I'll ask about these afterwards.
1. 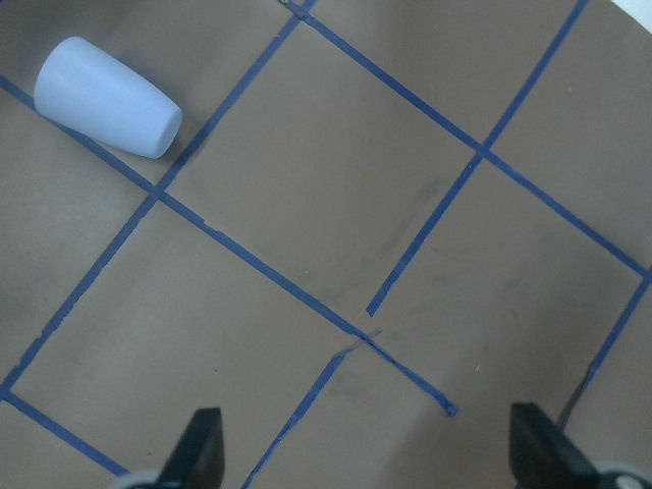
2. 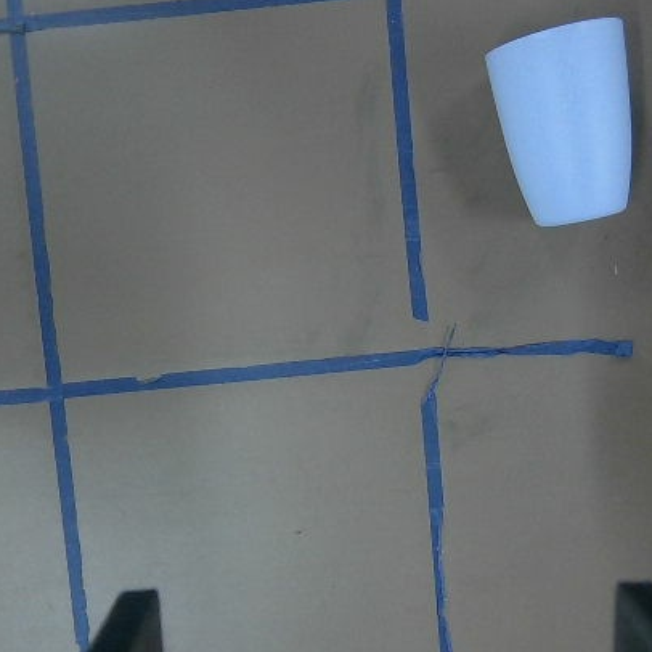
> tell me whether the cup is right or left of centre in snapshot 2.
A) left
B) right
B
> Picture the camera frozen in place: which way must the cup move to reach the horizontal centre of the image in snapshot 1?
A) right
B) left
A
